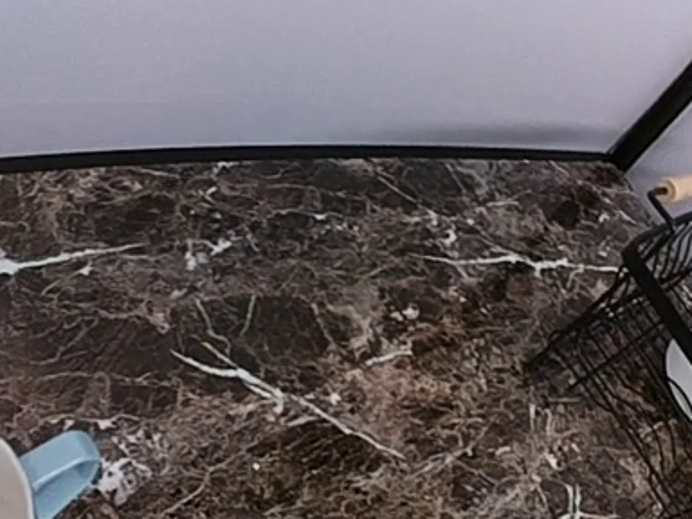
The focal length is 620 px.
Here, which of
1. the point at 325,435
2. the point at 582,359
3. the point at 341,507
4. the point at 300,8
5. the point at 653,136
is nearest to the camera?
the point at 341,507

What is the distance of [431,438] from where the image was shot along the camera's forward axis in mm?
426

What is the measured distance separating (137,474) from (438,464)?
205mm

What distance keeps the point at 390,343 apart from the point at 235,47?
0.847 ft

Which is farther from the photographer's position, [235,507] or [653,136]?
[653,136]

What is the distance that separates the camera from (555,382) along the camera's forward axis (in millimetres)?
505

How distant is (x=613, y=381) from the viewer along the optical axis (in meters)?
0.53

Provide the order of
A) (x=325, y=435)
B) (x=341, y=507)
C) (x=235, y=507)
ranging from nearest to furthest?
(x=235, y=507)
(x=341, y=507)
(x=325, y=435)

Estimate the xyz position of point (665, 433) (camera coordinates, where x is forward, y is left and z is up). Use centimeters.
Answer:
(51.8, -30.2, -16.7)

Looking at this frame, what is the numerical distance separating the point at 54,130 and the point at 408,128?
0.35 metres

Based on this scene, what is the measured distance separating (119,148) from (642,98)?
66.3 centimetres

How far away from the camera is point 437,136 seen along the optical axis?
66.3cm

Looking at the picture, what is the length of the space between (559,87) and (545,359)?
0.34m

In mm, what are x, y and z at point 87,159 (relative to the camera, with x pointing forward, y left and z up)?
(460, 206, 79)

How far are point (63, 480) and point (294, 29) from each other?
1.191ft

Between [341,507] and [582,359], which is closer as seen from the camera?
[341,507]

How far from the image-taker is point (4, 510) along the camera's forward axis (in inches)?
10.63

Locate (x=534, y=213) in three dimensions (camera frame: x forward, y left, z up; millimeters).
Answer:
(643, -202, 50)

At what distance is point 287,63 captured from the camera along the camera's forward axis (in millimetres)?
497

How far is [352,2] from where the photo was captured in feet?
1.53

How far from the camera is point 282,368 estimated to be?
1.367 feet

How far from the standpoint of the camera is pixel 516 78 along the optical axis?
62.9cm

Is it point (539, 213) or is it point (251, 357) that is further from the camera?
point (539, 213)
